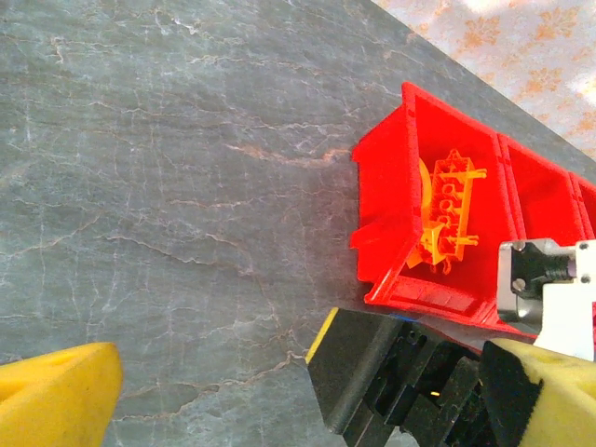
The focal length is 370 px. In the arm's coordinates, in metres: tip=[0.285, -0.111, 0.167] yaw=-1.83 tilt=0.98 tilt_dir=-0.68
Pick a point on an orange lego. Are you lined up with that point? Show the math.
Orange lego: pixel (445, 190)
Where the gripper would land if lowered straight down: (166, 374)
Gap right in the image ≈ 0.223 m
Gap up in the image ≈ 0.158 m
Image right, in the arm's axes = (cos(yaw), sin(yaw)) = (cos(-1.83), sin(-1.83)) = (-0.256, -0.967)
Image up, in the arm's axes = (-sin(yaw), cos(yaw)) = (0.967, -0.256)
Move = gap right · image right + gap up · image up = 0.223 · (-0.256, -0.967) + 0.158 · (0.967, -0.256) = (0.096, -0.256) m
New position = tip + move = (0.285, -0.111) + (0.096, -0.256) = (0.381, -0.367) m
Length of the move = √(0.096² + (-0.256)²) = 0.273 m
Lined up (within 0.02 m)? 0.273 ≥ 0.02, so no
